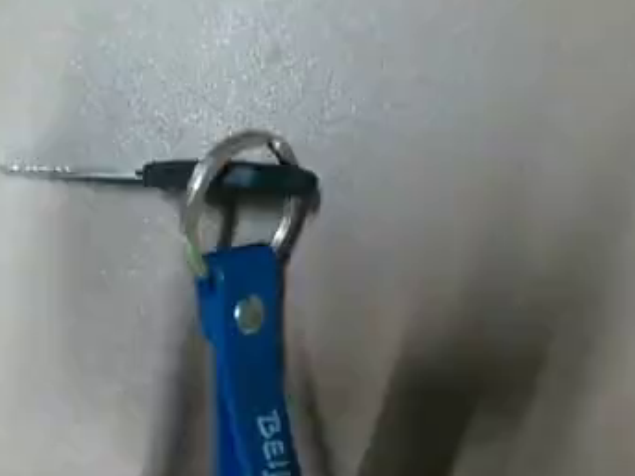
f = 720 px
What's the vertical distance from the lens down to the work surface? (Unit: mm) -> 154
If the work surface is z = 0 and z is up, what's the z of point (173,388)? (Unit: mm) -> 0
